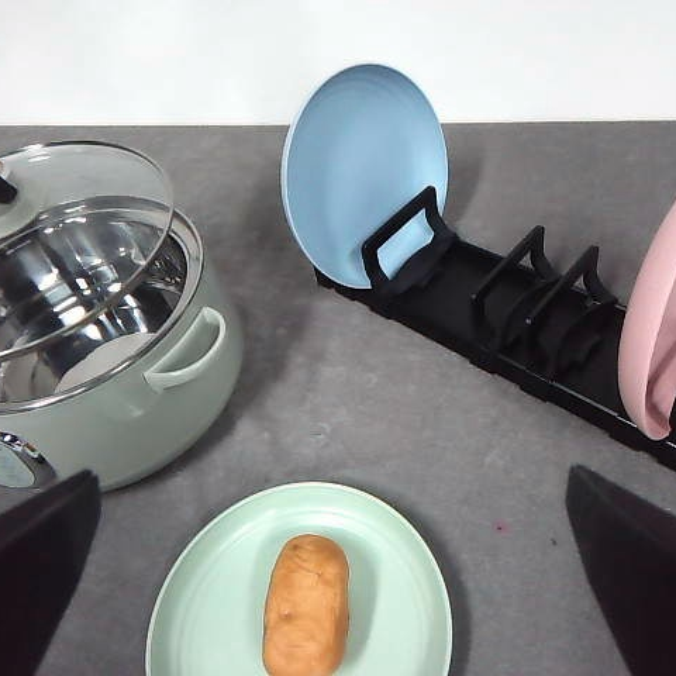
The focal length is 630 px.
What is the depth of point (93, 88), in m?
0.925
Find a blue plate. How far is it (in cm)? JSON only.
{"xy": [366, 147], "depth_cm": 60.3}
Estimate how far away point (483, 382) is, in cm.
54.5
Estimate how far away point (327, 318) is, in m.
0.623
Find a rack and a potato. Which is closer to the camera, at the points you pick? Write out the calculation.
Rack: pixel (538, 327), depth ≈ 50.4 cm
Potato: pixel (307, 606), depth ≈ 39.1 cm
Compare the depths: 39.1 < 50.4
Closer to the camera: potato
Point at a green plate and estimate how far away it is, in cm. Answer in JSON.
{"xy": [210, 606], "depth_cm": 44.6}
